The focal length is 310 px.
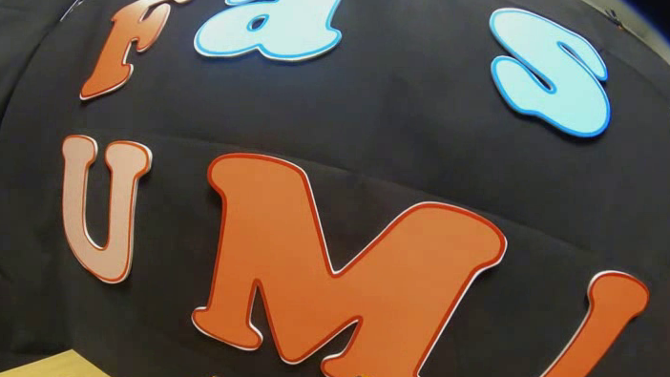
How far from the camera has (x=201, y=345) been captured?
0.297m

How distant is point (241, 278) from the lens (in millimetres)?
286

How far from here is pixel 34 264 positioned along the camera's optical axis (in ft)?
1.184

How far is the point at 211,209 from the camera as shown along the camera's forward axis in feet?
0.979

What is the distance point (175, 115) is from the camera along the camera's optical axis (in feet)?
1.046

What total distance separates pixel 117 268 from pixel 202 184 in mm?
204

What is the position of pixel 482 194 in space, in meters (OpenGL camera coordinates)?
(0.128, 0.000, -0.245)

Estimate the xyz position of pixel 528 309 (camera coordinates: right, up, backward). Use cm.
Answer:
(19.4, -11.6, -23.2)

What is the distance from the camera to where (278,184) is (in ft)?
0.928

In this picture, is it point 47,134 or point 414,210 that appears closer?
point 414,210

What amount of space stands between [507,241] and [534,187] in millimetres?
62

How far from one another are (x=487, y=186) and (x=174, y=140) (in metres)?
0.326

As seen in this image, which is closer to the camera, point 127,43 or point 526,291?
point 526,291

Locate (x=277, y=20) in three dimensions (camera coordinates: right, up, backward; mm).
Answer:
(-54, 226, -302)

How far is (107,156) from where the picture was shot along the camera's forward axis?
1.125 ft

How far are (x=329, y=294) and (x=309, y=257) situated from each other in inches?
1.71

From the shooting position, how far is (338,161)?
0.897 feet

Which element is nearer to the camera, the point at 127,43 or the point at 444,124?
the point at 444,124

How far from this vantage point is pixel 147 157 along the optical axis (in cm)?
32.2

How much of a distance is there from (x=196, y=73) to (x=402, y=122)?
244 mm

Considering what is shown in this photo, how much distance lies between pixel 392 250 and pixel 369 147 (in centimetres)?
10.3
